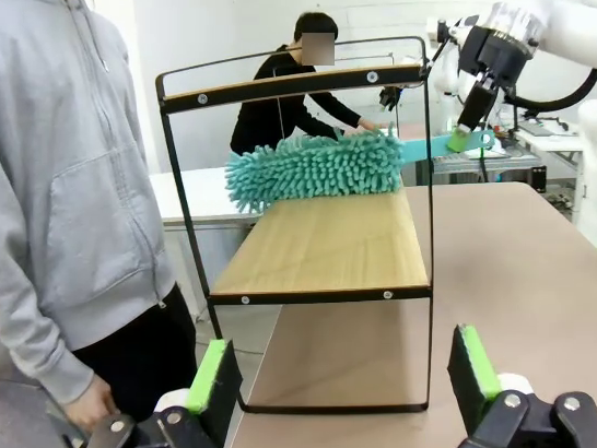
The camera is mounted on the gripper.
Between the spot at (65, 404) and the spot at (136, 390), which is nearer the lens?
=> Depth-wise, of the spot at (136, 390) and the spot at (65, 404), the nearer is the spot at (65, 404).
What is the depth value of the spot at (256, 439)?
=> From where the picture was taken, the spot at (256, 439) is about 37.2 centimeters away.
For my depth test, please say which of the spot at (488, 164) and the grey hoodie near (60, 174) is the farther object.
=> Of the spot at (488, 164) and the grey hoodie near (60, 174), the more distant from the viewpoint is the spot at (488, 164).
